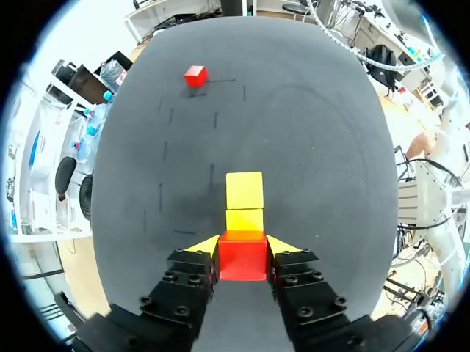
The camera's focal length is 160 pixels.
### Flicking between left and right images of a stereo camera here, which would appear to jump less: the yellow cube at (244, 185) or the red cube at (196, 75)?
the red cube

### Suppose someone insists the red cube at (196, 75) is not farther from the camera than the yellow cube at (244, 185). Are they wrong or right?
wrong

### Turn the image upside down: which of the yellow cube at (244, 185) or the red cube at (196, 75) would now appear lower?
the red cube

